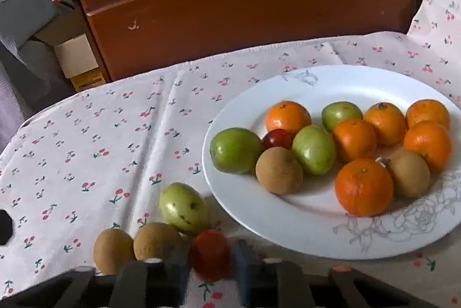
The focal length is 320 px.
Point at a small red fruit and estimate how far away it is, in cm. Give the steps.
Position in the image: (277, 137)
Opposite edges: (263, 138), (292, 139)
Size in pixels = √((292 − 263)² + (139 − 138)²) = 29 px
Real size ≈ 1.9 cm
Depth = focal length × real size ÷ size in pixels = 320 × 1.9 ÷ 29 = 21.0 cm
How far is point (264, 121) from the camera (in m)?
0.248
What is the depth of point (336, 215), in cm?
16.4
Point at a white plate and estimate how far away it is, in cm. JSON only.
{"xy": [310, 221], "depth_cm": 16.3}
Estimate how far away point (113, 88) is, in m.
0.392
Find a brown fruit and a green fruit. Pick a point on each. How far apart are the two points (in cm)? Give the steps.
Brown fruit: pixel (279, 173), depth ≈ 17.9 cm
Green fruit: pixel (314, 150), depth ≈ 18.2 cm
Difference in the image plane ≈ 2.7 cm
Depth difference = 18.2 − 17.9 = 0.3 cm
Straight-line distance = √(difference in the image plane² + depth difference²) = √(2.7² + 0.3²) = 2.7 cm
